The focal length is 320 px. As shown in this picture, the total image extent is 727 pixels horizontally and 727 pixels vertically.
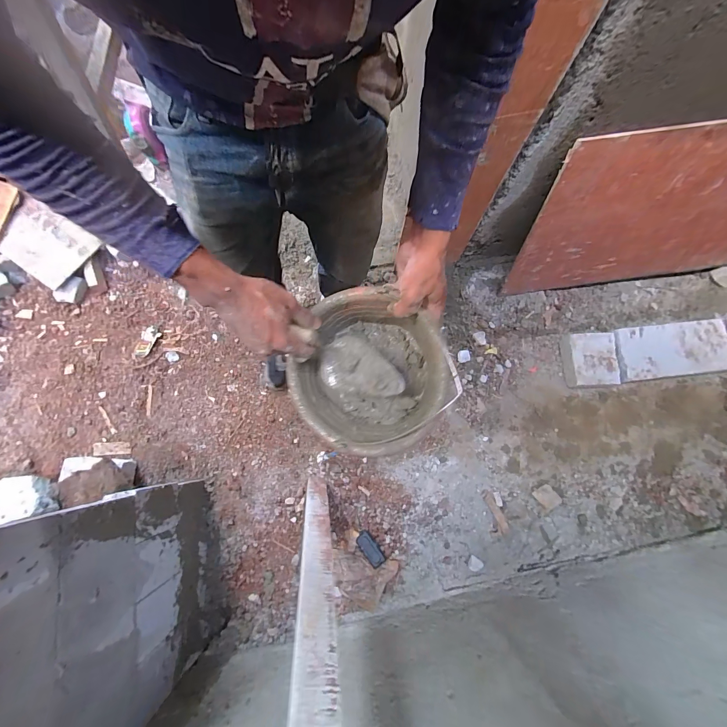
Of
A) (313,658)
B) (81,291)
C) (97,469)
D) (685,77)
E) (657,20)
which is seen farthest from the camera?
(81,291)

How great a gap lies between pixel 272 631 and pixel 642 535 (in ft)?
3.77

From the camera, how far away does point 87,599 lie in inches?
22.62

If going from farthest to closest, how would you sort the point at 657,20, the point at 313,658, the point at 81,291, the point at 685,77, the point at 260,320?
the point at 81,291 → the point at 685,77 → the point at 657,20 → the point at 313,658 → the point at 260,320

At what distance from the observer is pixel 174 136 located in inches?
17.89

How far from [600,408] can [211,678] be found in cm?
140.9

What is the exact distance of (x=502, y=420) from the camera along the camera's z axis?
116.6 cm

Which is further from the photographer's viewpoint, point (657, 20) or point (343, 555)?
point (343, 555)

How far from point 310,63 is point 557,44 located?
1.930 ft

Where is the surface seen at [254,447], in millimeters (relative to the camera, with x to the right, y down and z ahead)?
(-361, 279, 1075)

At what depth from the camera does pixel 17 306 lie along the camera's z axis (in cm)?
115.7

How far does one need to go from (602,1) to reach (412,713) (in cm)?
124.9

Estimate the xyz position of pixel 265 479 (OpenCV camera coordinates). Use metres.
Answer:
(-0.319, 0.377, 1.052)

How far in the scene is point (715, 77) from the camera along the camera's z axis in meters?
0.67

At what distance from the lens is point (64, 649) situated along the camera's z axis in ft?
1.70

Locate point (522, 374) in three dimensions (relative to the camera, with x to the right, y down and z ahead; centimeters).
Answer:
(58.9, 4.2, 120.2)

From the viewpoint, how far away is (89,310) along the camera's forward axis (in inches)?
46.46

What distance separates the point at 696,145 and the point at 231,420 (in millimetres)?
1485

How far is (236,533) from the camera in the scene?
1.01 m

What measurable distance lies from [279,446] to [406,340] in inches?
27.04

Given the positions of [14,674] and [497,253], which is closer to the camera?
[14,674]

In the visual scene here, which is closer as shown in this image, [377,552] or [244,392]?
[377,552]

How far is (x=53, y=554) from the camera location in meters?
0.53
